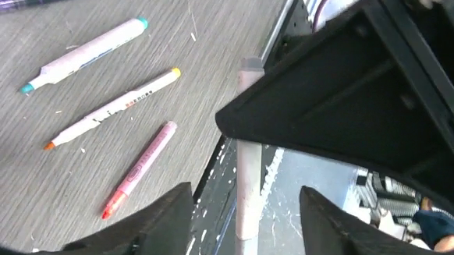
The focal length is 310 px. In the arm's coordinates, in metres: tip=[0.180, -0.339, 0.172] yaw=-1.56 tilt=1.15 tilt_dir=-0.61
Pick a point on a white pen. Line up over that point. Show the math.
White pen: at (92, 120)
Where the gripper would land: (238, 188)
Gap right in the picture ≈ -0.005 m
Gap up in the picture ≈ 0.038 m
Picture right, in the arm's axes = (cos(yaw), sin(yaw)) = (cos(-1.56), sin(-1.56)) = (0.011, -1.000)
Picture up, in the arm's axes = (-sin(yaw), cos(yaw)) = (1.000, 0.011)
Move = gap right * picture right + gap up * picture up = -0.005 * (0.011, -1.000) + 0.038 * (1.000, 0.011) = (0.038, 0.005) m
Target = tip + move = (0.180, -0.339) + (0.038, 0.005) = (0.218, -0.334) m
Length of the move = sqrt(0.038^2 + 0.005^2) = 0.038 m
Lined up to begin with (within 0.02 m)? 0.038 >= 0.02, so no
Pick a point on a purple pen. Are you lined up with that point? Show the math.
Purple pen: at (18, 1)
Where the gripper would land: (238, 188)
Gap right in the picture ≈ -0.051 m
Gap up in the picture ≈ 0.110 m
Picture right, in the arm's axes = (cos(yaw), sin(yaw)) = (cos(-1.56), sin(-1.56)) = (0.011, -1.000)
Picture up, in the arm's axes = (-sin(yaw), cos(yaw)) = (1.000, 0.011)
Move = gap right * picture right + gap up * picture up = -0.051 * (0.011, -1.000) + 0.110 * (1.000, 0.011) = (0.109, 0.052) m
Target = tip + move = (0.180, -0.339) + (0.109, 0.052) = (0.289, -0.287) m
Length of the move = sqrt(0.109^2 + 0.052^2) = 0.121 m
Lined up (within 0.02 m)? 0.121 >= 0.02, so no
